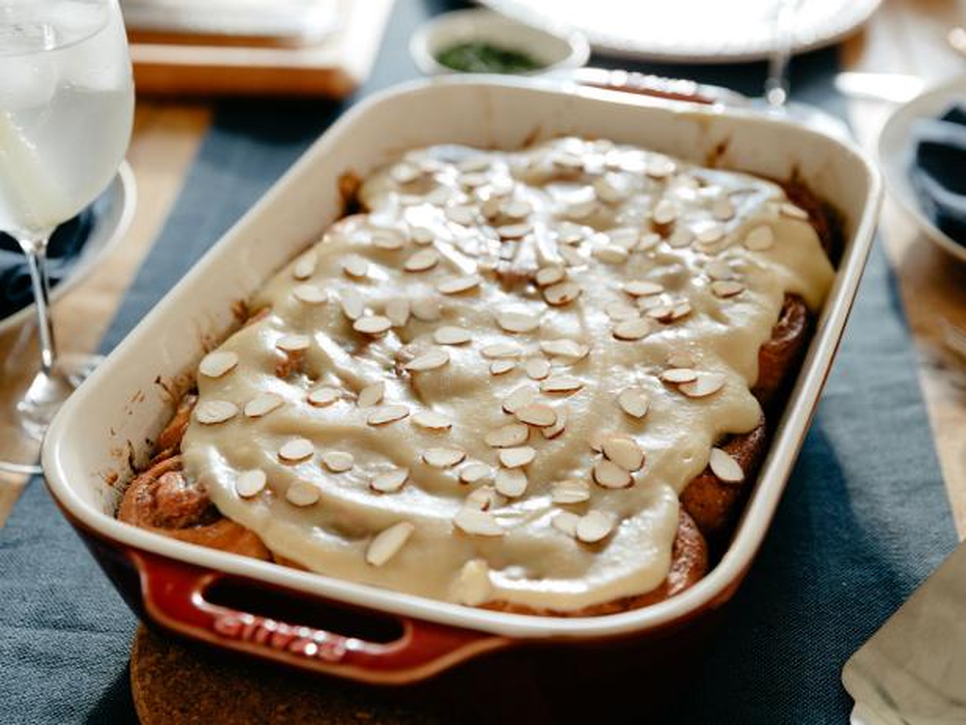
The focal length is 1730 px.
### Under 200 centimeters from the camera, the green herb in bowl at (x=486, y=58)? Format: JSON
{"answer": true}

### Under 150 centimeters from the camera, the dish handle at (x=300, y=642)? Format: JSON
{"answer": true}

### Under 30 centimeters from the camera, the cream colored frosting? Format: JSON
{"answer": false}

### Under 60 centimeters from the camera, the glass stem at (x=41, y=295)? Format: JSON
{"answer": false}

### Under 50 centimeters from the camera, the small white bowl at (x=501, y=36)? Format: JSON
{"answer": false}

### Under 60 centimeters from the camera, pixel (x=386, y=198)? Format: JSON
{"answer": false}

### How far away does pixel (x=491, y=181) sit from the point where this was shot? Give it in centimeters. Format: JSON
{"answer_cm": 84.5}

